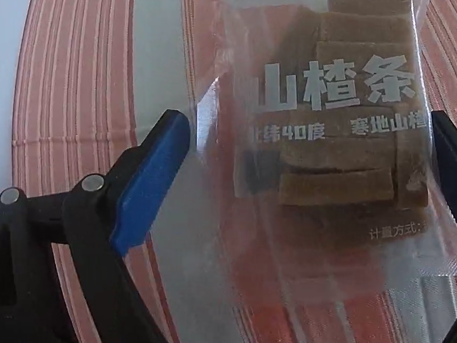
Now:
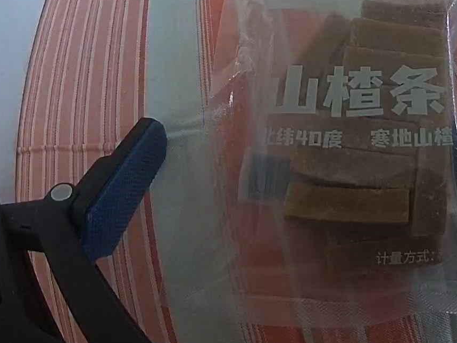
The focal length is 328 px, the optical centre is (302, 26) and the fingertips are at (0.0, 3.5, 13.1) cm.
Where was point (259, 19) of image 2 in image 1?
[231, 19]
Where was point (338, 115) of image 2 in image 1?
[318, 108]
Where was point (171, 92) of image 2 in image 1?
[159, 84]
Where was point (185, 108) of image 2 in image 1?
[173, 100]
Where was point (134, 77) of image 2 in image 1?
[123, 69]
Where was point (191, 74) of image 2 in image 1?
[177, 67]
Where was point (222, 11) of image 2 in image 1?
[205, 5]
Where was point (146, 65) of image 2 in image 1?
[134, 57]
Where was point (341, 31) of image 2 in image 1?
[312, 26]
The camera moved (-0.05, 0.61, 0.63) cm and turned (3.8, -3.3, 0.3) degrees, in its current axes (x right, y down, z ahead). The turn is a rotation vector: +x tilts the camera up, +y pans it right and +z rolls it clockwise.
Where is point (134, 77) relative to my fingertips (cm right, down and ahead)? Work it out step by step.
Same point in image 1: (123, 69)
Lens distortion: too large to triangulate
Estimated depth ~ 12.4 cm
Right of the camera ~ -7.1 cm
Down from the camera ~ 2.1 cm
From the fingertips = (right, down, depth) - fingertips = (-7.1, 2.1, 12.4) - (0.0, 3.5, 13.1) = (-7.1, -1.4, -0.7) cm
Between the fingers? no
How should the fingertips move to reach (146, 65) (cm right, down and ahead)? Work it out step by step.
Same point in image 1: (134, 57)
Lens distortion: large, but it mostly cancels out here
Corrected for the turn = (134, 57) rotated by (-3.8, 3.3, -0.3) degrees = (156, 79)
Disparity in y = 79 - 65 = 14 px
Pixels from centre = 79 - 26 = 53 px
Depth = (focal length * move down - pixels from centre * move ahead) / disparity = (328 * 0.61 - 53 * 0.63) / 14 = (200.08 - 33.39) / 14 = 166.69 / 14 = 11.9 cm
Right of the camera ~ -6.2 cm
Down from the camera ~ 1.5 cm
From the fingertips = (right, down, depth) - fingertips = (-6.2, 1.5, 11.9) - (0.0, 3.5, 13.1) = (-6.2, -2.0, -1.2) cm
Between the fingers? no
